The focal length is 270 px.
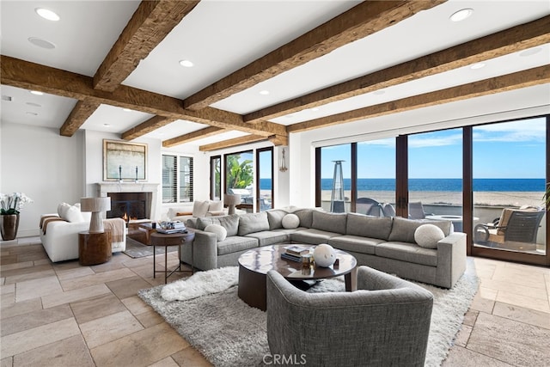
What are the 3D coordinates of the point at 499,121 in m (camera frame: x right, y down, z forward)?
(3.57, -0.98, 4.36)

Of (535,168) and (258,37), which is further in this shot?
(535,168)

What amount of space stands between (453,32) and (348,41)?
1043 millimetres

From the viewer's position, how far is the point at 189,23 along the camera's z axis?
2418mm

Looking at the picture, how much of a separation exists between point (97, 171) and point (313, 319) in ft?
24.9

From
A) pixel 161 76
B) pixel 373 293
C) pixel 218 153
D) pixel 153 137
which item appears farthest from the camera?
pixel 218 153

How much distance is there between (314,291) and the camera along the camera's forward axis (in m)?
2.95

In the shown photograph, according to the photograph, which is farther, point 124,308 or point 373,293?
point 124,308

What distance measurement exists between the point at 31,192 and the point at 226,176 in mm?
5053

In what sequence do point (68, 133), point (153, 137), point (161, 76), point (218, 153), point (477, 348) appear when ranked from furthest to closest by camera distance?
point (218, 153)
point (153, 137)
point (68, 133)
point (161, 76)
point (477, 348)

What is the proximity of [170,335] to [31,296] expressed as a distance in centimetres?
199

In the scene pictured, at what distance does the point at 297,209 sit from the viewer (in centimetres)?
569

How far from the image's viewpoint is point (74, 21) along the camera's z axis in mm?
2400

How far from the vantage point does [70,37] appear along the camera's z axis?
8.70 feet

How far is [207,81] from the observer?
374cm

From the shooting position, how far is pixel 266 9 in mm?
2225

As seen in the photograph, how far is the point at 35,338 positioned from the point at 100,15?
2720 millimetres

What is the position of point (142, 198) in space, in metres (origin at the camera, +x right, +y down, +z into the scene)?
(-3.88, 0.45, 8.02)

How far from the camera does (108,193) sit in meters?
7.29

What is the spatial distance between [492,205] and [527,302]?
2.15 meters

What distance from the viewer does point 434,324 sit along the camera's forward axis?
7.77 ft

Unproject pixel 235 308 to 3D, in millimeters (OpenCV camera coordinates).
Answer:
(-383, 1221, 2689)

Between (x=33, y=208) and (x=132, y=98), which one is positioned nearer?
(x=132, y=98)
